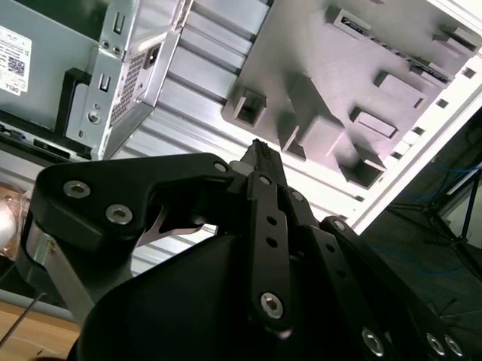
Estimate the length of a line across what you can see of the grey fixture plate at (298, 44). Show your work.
True size ≈ 21.3 cm
Edge pixels: (261, 29), (423, 110)
Size in the image = √((423 - 261)² + (110 - 29)²) = 181 px
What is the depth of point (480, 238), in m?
1.37
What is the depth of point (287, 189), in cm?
13.2
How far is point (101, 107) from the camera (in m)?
0.20
